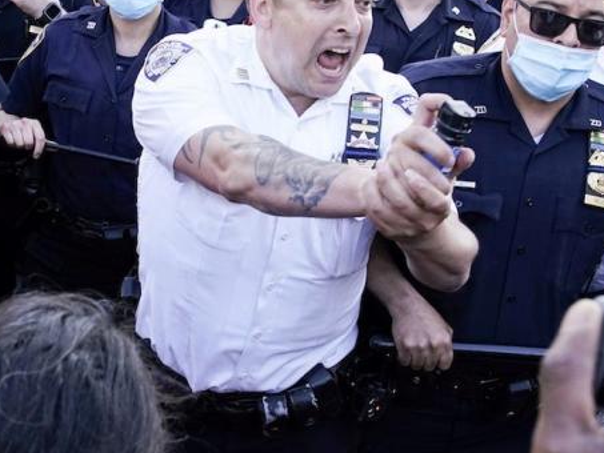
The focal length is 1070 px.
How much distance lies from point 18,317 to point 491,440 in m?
1.82

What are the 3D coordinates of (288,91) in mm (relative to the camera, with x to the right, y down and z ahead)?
(-36, -358, 2827)

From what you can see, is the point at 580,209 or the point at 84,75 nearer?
the point at 580,209

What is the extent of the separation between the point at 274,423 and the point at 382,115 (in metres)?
0.86

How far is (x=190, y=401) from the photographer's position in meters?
2.88

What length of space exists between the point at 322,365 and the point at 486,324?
20.2 inches

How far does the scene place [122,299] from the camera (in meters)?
3.63

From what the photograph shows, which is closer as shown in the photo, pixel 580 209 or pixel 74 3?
pixel 580 209

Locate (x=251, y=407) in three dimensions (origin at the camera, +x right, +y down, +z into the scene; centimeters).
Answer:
(-13, 48, 283)

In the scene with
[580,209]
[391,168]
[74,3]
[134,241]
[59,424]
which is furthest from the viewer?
[74,3]

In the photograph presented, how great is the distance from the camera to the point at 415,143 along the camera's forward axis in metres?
2.18

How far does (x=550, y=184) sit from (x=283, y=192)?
3.30 feet

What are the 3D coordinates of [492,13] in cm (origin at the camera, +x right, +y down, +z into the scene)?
(96, -108, 545)

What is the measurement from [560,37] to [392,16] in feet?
7.40

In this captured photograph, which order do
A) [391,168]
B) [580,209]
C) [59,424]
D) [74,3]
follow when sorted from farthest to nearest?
[74,3]
[580,209]
[391,168]
[59,424]

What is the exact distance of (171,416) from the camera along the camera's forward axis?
8.42 feet

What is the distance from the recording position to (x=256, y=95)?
9.22 feet

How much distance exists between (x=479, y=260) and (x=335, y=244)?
1.68ft

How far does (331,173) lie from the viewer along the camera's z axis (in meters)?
2.37

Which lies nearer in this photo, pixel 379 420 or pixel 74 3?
pixel 379 420

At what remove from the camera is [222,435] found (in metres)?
2.89

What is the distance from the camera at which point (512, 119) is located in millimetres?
3124

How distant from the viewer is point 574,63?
119 inches
